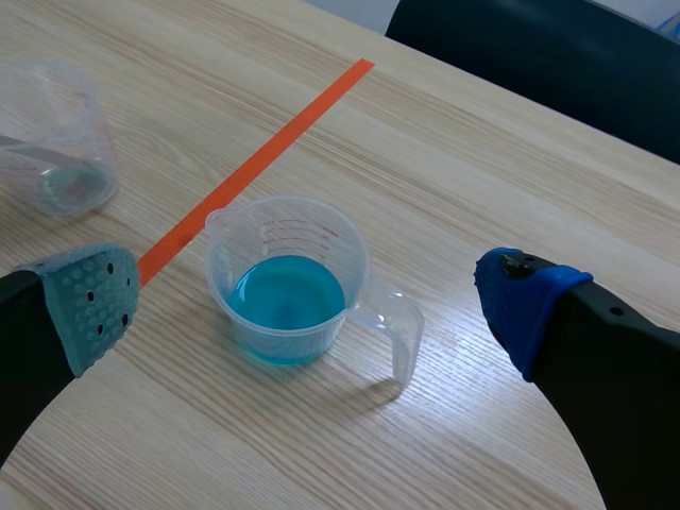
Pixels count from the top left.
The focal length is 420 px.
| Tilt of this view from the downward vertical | 33° |
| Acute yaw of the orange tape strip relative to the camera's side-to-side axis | 58° |
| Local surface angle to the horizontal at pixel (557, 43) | 54° |
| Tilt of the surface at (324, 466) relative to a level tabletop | 0° |
